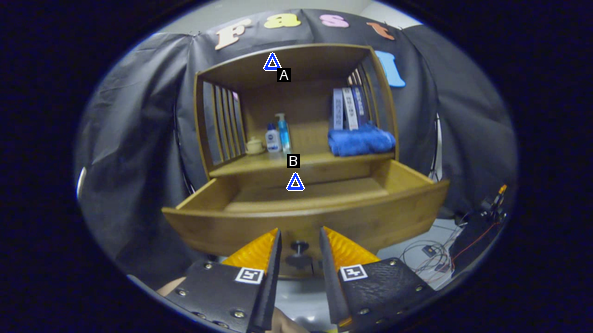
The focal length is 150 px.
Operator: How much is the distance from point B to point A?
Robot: Somewhere around 48.7 centimeters.
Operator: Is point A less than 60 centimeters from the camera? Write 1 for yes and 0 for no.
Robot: 1
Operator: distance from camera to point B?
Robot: I'd say 51.0 centimeters.
